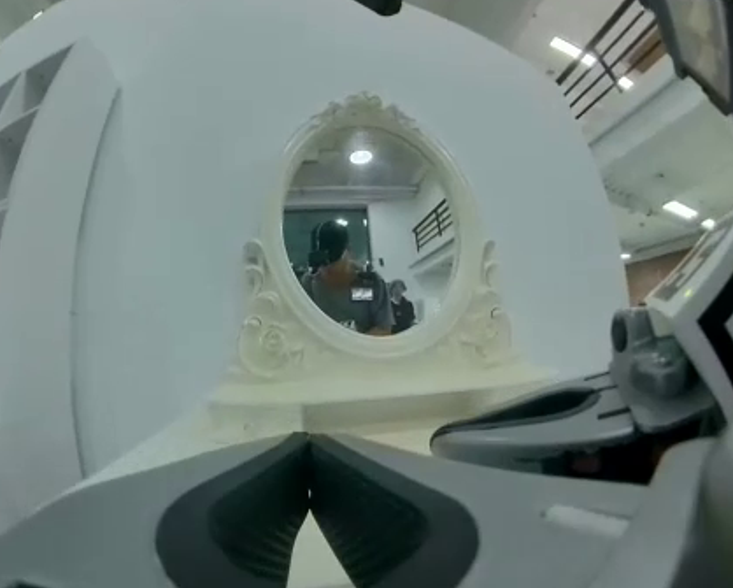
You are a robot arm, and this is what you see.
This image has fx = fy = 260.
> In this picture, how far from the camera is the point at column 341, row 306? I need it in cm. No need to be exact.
61 centimetres
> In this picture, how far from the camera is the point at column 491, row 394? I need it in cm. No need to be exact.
51 centimetres
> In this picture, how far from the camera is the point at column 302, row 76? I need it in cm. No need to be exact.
68 centimetres
